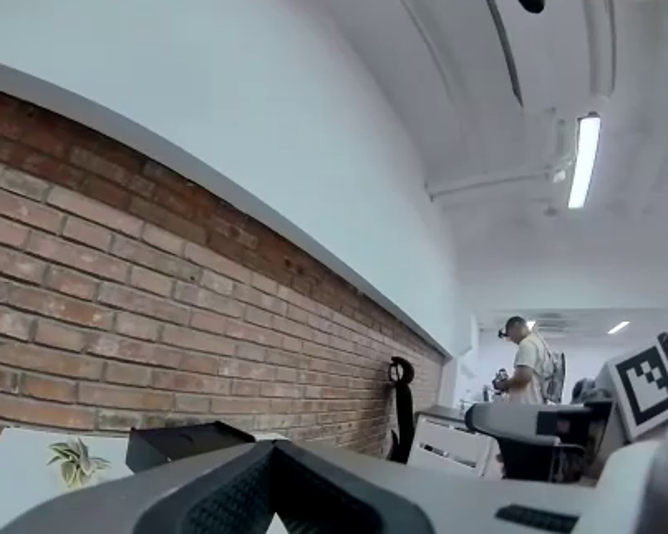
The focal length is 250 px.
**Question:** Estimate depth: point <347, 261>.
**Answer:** 101.9 centimeters.

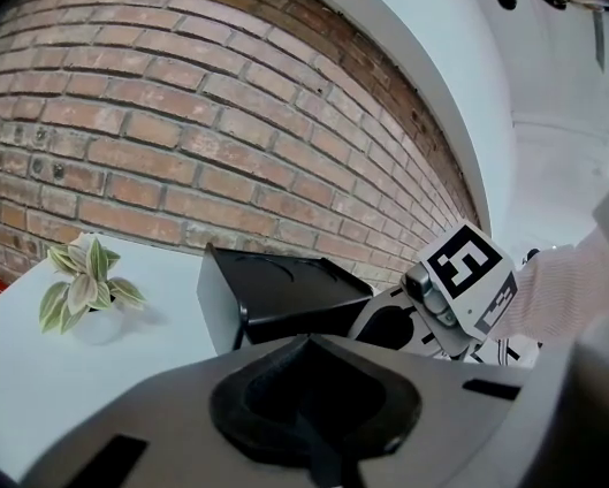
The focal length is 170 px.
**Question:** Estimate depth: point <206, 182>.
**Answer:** 29.7 centimeters.

